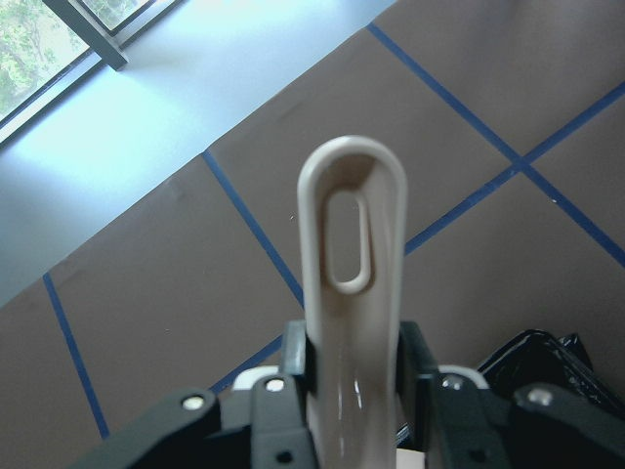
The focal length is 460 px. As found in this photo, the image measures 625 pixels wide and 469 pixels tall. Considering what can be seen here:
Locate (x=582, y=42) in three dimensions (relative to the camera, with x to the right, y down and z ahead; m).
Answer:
(0.252, -0.184, 0.438)

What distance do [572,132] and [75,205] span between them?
152.3 centimetres

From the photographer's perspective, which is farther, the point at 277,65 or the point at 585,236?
the point at 277,65

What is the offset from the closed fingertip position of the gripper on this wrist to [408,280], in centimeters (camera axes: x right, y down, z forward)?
(6.8, 0.4, 25.2)

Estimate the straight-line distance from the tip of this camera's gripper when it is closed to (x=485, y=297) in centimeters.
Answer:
26.3

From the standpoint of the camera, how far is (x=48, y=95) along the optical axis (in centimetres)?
173.6

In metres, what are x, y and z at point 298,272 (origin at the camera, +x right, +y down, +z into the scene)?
(-0.021, 0.038, 0.446)

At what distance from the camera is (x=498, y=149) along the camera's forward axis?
0.43 metres

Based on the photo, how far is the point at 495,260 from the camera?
0.40 meters

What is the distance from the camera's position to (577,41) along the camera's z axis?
43.9 cm

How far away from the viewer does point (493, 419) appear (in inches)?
3.66

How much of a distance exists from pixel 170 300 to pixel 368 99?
0.30 m

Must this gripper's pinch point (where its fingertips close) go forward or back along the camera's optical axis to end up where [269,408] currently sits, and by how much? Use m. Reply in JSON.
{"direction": "back", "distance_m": 0.060}

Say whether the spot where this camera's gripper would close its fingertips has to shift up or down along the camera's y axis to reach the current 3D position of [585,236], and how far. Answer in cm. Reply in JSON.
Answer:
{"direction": "up", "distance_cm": 3.6}

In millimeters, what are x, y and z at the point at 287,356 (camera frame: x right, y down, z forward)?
(-9, 35, 130)

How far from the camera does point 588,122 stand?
1.348 feet

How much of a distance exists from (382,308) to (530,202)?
310 mm

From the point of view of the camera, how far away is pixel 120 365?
18.45 inches

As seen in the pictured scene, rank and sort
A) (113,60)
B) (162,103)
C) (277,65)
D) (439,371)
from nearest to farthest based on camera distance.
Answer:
(439,371) → (277,65) → (162,103) → (113,60)

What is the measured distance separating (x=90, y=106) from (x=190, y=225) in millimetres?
1409

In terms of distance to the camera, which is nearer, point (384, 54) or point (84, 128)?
point (384, 54)

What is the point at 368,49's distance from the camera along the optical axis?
507mm

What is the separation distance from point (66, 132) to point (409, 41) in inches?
60.44

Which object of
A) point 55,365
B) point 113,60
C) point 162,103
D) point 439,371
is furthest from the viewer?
point 113,60

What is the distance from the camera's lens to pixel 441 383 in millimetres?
112

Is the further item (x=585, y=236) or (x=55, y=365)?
(x=55, y=365)

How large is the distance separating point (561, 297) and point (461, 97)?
0.21 meters
